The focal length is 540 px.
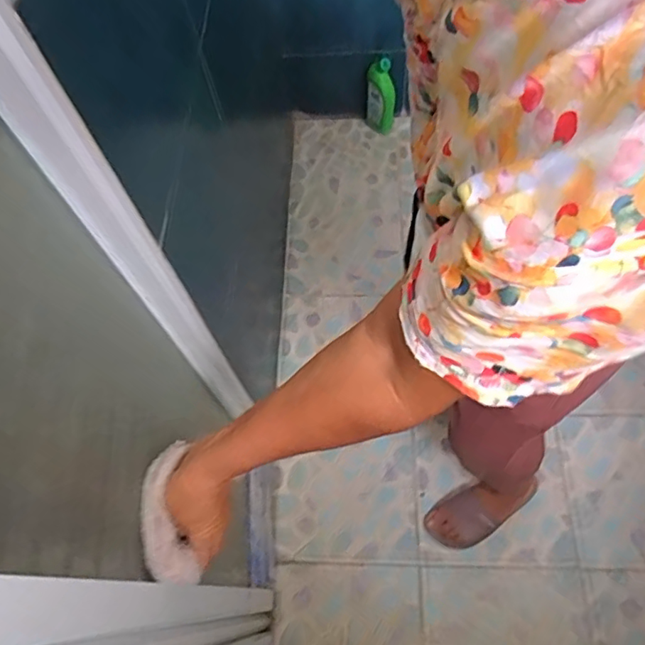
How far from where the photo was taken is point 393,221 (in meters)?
1.394

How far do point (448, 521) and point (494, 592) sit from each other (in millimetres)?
146

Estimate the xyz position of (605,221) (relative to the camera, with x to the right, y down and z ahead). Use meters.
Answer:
(0.087, -0.031, 0.164)

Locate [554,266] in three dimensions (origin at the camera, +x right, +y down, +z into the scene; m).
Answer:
(0.079, -0.019, 0.183)

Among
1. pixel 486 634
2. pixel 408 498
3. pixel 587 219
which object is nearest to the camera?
pixel 587 219

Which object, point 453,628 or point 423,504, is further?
point 423,504

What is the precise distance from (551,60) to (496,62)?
4.3cm

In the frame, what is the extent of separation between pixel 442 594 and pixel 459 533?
0.116 metres

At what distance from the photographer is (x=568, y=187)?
0.174 m

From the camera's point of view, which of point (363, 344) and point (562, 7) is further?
point (363, 344)

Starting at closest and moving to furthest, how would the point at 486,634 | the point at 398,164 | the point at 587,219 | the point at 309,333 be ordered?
the point at 587,219 < the point at 486,634 < the point at 309,333 < the point at 398,164

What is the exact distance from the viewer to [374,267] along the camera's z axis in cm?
133.2

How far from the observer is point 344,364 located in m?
0.379

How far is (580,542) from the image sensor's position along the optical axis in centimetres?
103.3

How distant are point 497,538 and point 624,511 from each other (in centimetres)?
25.7

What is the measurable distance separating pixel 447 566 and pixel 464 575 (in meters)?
0.035

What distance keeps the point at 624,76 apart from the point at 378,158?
1395 mm

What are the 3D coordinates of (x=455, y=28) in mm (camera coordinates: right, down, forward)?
(57, -127, 231)

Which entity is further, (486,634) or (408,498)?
(408,498)

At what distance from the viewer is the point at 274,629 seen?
3.260 feet

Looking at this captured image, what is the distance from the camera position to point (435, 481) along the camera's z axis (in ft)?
3.613

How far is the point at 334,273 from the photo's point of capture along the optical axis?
1.337 meters

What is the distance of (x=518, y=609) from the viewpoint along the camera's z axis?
994mm
